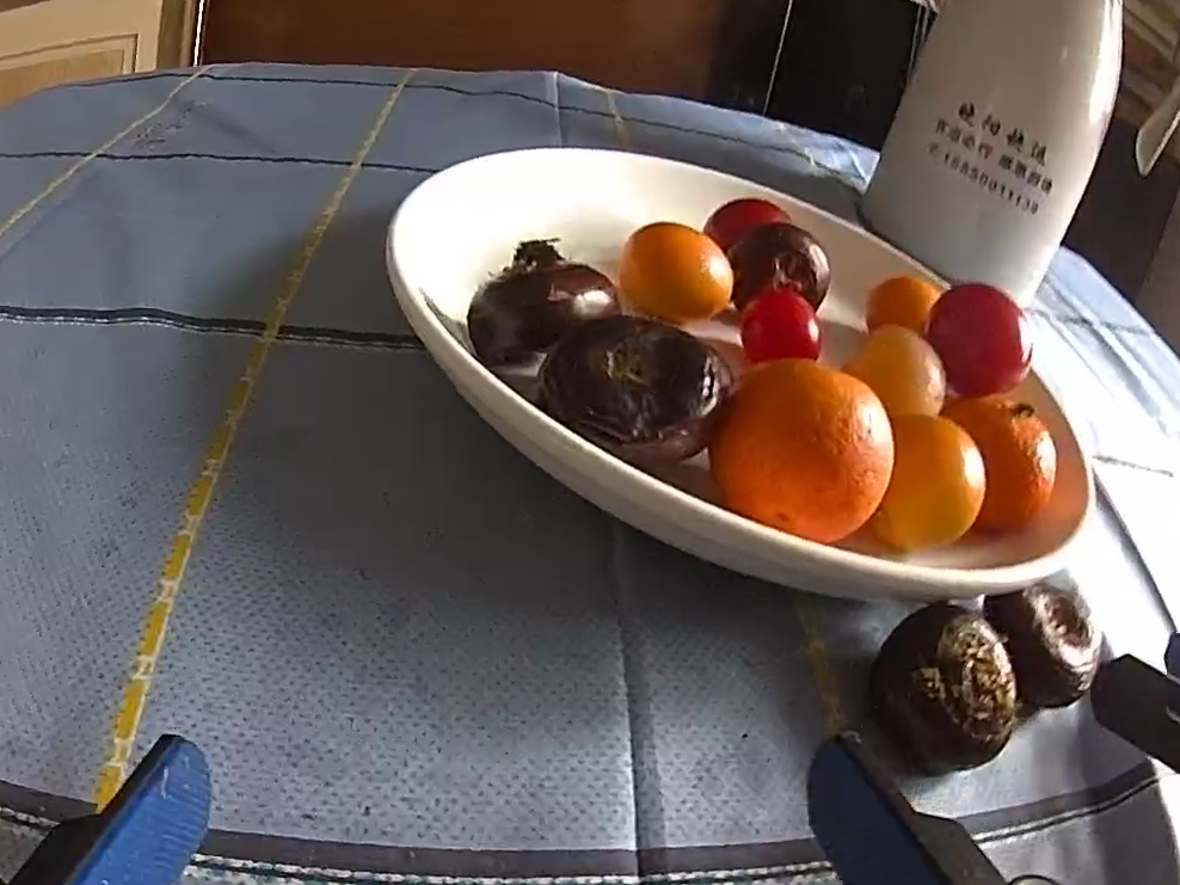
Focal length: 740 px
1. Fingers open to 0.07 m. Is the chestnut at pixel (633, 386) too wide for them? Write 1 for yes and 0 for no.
0
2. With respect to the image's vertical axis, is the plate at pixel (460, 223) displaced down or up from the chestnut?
up
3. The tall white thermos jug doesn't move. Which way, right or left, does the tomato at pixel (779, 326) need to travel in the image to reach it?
right
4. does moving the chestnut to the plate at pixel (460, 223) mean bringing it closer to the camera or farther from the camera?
farther
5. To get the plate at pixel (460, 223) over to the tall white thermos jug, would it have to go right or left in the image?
right
